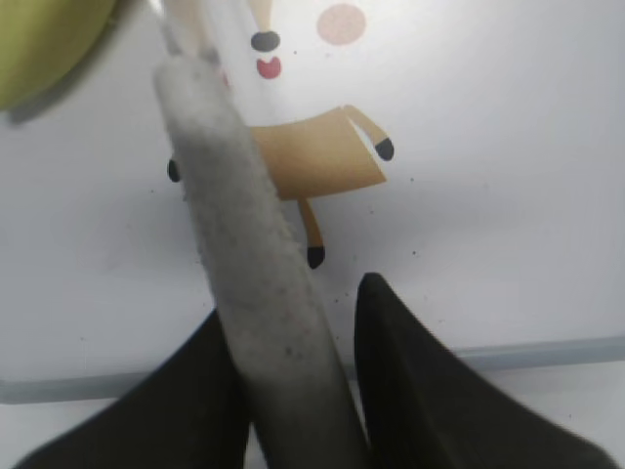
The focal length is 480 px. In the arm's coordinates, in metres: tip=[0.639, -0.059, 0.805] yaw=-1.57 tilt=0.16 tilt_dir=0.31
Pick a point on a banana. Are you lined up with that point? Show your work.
Banana: pixel (46, 34)
Going straight down, the gripper lands at: (309, 317)
Error right in the image ~ -0.064 m
Error up in the image ~ 0.068 m
Image right, in the arm's axes = (cos(yaw), sin(yaw)) = (cos(-1.57), sin(-1.57)) = (0.001, -1.000)
Image up, in the arm's axes = (-sin(yaw), cos(yaw)) = (1.000, 0.001)
Move = error right * image right + error up * image up = -0.064 * (0.001, -1.000) + 0.068 * (1.000, 0.001) = (0.068, 0.064) m
Goal = tip + move = (0.639, -0.059) + (0.068, 0.064) = (0.707, 0.005) m
Length of the move = sqrt(0.068**2 + 0.064**2) = 0.093 m
Lined up (within 0.02 m)? 0.093 >= 0.02, so no
